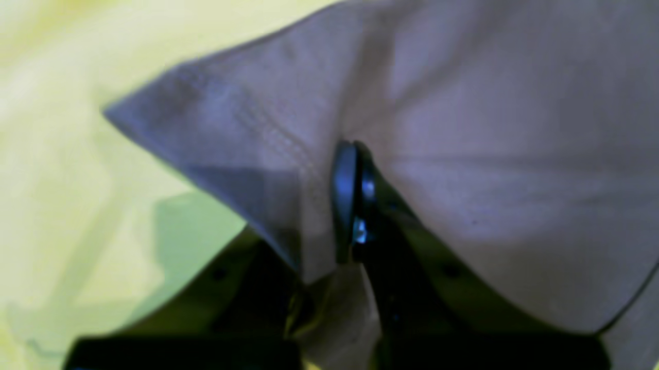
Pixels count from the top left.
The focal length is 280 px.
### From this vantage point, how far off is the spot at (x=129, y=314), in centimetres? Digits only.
10

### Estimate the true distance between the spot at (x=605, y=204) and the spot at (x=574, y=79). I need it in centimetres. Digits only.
7

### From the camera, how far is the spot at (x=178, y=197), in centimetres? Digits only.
10

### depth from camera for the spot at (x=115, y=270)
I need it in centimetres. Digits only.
10

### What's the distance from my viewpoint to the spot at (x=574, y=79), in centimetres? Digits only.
16

